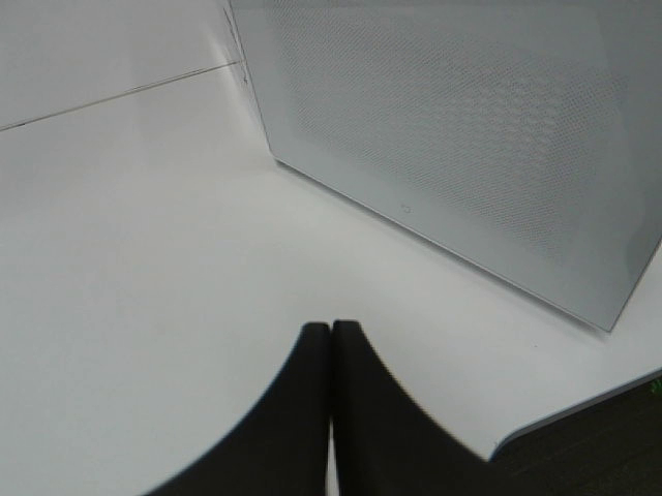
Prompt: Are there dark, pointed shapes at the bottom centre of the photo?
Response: Yes, dark, pointed shapes are visible there.

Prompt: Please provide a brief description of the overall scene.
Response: A smooth, pale surface fills most of the view, with a grey panel bearing a fine mesh-like pattern standing at the upper right. A dark area lies beyond the curved edge of the surface at the lower right.

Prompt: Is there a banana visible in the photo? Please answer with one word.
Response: No

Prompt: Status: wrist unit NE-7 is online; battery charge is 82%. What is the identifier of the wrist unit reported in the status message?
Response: The identifier is NE-7.

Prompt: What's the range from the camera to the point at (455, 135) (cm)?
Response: ~32.4 cm.

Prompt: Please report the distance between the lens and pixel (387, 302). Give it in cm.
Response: ~41.2 cm.

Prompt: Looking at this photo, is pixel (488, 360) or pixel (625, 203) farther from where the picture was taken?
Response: Pixel (488, 360).

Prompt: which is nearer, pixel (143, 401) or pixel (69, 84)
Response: Pixel (143, 401).

